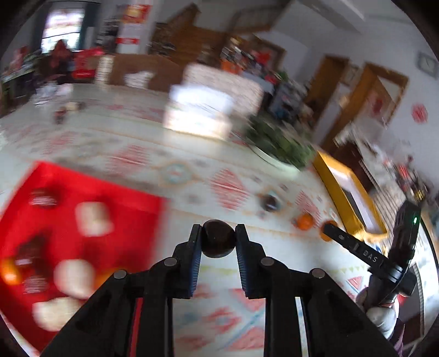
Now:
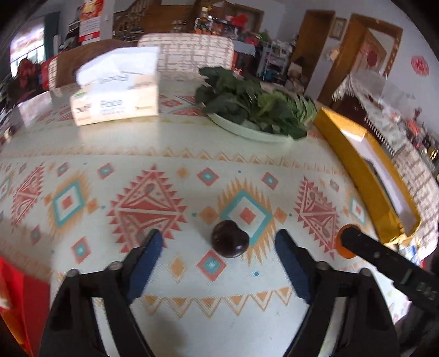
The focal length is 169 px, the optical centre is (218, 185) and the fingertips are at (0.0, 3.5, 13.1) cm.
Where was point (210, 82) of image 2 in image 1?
[253, 126]
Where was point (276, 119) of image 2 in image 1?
[289, 156]
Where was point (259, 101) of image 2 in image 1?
[280, 143]
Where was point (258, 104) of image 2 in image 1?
[279, 145]
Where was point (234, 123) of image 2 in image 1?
[266, 154]
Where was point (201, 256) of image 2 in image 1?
[257, 211]
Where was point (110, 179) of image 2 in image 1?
[203, 168]
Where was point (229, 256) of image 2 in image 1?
[270, 213]
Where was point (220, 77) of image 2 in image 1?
[260, 125]
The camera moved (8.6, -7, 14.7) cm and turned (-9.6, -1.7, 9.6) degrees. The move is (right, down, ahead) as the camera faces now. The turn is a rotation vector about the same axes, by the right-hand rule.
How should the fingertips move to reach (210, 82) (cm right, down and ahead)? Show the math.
In image 1: (253, 126)
Lens distortion: too large to triangulate
Depth ≈ 26.0 cm
Right of the camera ≈ -1.5 cm
Down from the camera ≈ -18.2 cm
From the fingertips = (right, down, depth) - fingertips = (-1.5, -18.2, 26.0) - (0.0, 3.5, 13.1) = (-1.5, -21.7, 12.9) cm
Is that point where the fingertips would close? no
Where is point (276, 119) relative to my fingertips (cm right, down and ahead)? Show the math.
In image 1: (289, 156)
Lens distortion: too large to triangulate
Depth ≈ 20.3 cm
Right of the camera ≈ 7.6 cm
Down from the camera ≈ -8.6 cm
From the fingertips = (right, down, depth) - fingertips = (7.6, -8.6, 20.3) - (0.0, 3.5, 13.1) = (7.6, -12.1, 7.2) cm
Is that point where the fingertips would close? no
